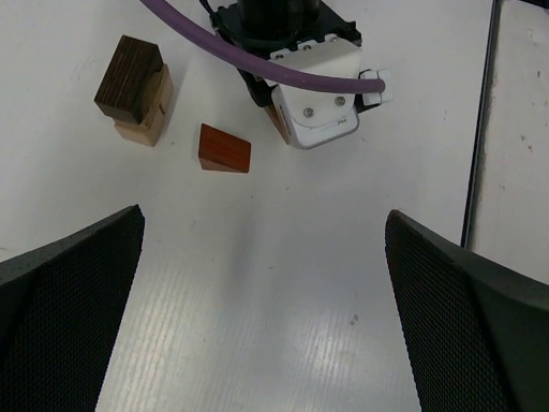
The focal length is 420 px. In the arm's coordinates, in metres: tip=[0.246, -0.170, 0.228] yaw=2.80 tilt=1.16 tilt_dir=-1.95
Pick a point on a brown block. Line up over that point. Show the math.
Brown block: at (223, 153)
Going straight down, the gripper lands at: (252, 260)
Gap right in the picture ≈ -0.028 m
Gap up in the picture ≈ 0.088 m
Picture right, in the arm's axes = (cos(yaw), sin(yaw)) = (cos(2.80), sin(2.80)) = (-0.942, 0.335)
Picture up, in the arm's axes = (-sin(yaw), cos(yaw)) = (-0.335, -0.942)
Move = gap right × picture right + gap up × picture up = -0.028 × (-0.942, 0.335) + 0.088 × (-0.335, -0.942) = (-0.003, -0.092) m
Target = tip + move = (0.246, -0.170) + (-0.003, -0.092) = (0.243, -0.262) m
Distance to move = √((-0.003)² + (-0.092)²) = 0.092 m
Lined up to begin with (within 0.02 m)? 0.092 ≥ 0.02, so no
